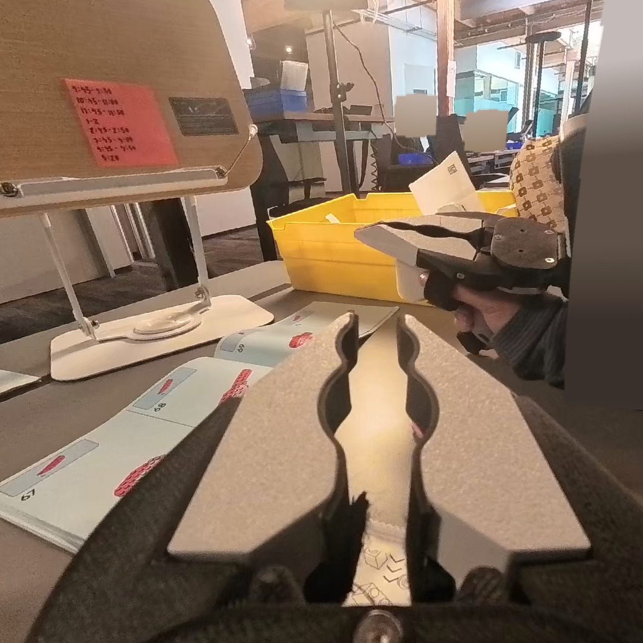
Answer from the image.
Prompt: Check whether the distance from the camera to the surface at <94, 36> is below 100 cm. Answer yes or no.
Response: Yes.

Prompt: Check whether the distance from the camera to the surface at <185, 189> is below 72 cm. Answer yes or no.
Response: Yes.

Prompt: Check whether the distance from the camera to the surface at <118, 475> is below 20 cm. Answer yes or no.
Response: No.

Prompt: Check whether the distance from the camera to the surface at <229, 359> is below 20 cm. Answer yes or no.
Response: No.

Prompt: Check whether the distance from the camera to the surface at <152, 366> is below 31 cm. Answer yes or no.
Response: No.

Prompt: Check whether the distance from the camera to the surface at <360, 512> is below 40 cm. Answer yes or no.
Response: Yes.

